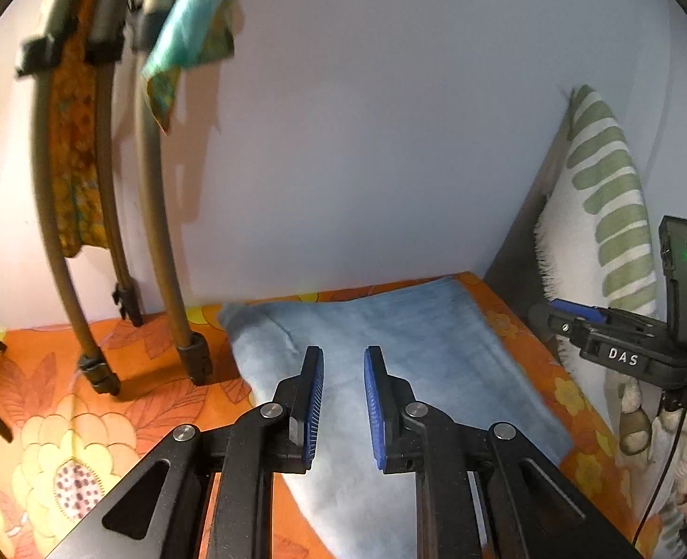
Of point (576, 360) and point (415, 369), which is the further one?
point (576, 360)

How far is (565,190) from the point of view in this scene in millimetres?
327

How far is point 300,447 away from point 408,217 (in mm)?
286

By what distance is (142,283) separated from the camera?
0.718 feet

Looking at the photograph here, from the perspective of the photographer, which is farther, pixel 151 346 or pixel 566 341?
pixel 566 341

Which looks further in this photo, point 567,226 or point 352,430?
point 567,226

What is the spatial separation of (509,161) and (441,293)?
21.9 cm

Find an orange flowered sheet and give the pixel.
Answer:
(91, 415)

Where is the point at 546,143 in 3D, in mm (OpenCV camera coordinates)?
(315, -212, 330)

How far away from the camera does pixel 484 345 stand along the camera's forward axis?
0.824ft

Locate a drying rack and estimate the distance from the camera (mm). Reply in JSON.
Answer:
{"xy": [152, 231], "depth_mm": 122}

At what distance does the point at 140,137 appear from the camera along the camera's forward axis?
9.4cm

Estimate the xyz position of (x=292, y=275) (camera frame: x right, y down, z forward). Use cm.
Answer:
(-5.3, -0.5, 29.9)

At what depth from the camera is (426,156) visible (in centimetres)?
27.2

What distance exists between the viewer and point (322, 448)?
6.27 inches

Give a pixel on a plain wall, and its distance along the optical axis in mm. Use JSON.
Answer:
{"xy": [373, 133], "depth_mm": 233}

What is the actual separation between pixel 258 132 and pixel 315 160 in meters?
0.056

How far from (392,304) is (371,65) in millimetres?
215

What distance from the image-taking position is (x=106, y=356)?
0.189 m

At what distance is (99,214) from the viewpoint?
0.148 metres
